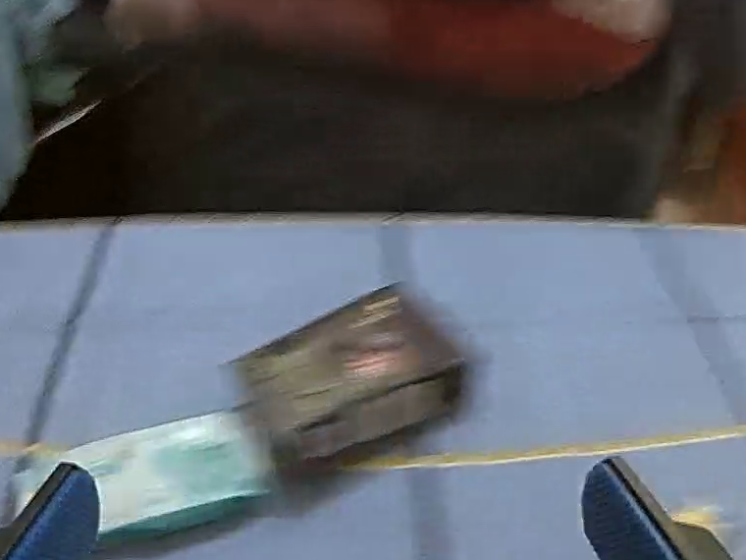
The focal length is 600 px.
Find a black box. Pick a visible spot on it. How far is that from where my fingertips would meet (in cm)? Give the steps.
Where the fingertips would meet: at (343, 452), depth ~ 13.1 cm
Black box: at (351, 379), depth ~ 22.7 cm
Ahead = object depth - fingertip depth = 22.7 - 13.1 = 9.6 cm
Right of the fingertips ~ 0.3 cm
Down from the fingertips ~ -0.3 cm
Straight-line distance = sqrt(ahead**2 + right**2 + down**2) = sqrt(9.6**2 + 0.3**2 + (-0.3)**2) = 9.6 cm
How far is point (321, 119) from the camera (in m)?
0.532
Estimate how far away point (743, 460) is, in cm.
22.3
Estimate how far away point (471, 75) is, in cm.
42.9
